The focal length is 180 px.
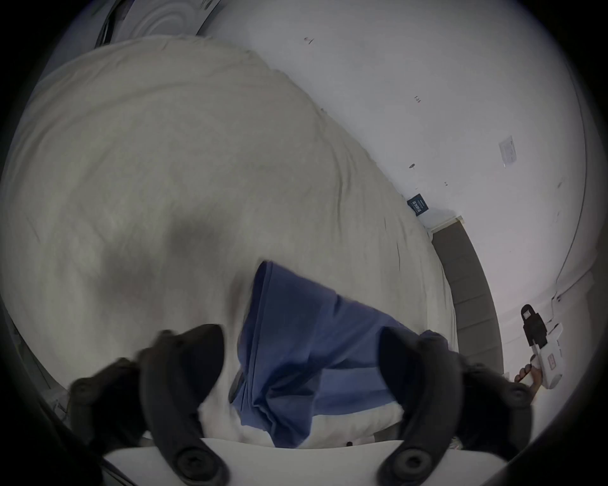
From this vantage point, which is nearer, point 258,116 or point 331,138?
point 258,116

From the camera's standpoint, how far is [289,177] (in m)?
0.273

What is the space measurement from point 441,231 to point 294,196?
4.553 feet

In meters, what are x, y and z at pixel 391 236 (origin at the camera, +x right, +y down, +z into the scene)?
(0.259, -0.022, 0.494)

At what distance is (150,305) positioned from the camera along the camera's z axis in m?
0.099

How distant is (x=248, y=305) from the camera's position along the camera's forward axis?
0.154m

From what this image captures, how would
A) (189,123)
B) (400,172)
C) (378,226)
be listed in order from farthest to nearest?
(400,172) → (378,226) → (189,123)

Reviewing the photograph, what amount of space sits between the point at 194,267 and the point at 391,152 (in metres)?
1.181

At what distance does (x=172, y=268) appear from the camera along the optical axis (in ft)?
0.400

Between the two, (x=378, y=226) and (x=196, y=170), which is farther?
(x=378, y=226)

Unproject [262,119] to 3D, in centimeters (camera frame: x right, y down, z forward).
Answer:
(-8.3, -24.7, 29.6)

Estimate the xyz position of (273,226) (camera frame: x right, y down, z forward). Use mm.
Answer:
(-37, -21, 214)

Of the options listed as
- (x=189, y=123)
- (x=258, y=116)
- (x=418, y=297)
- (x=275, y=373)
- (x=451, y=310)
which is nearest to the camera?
(x=275, y=373)

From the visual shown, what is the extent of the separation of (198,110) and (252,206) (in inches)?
7.66

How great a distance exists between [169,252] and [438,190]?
146.1 centimetres

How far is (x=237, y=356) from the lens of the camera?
0.418ft

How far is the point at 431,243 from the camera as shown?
113.5cm

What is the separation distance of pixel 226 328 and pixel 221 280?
42 mm

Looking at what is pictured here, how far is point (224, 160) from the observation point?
20.1 cm

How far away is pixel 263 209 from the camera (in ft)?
0.702

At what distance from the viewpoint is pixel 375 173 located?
0.719 meters

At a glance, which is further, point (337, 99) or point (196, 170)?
point (337, 99)

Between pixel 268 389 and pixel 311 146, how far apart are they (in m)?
0.437
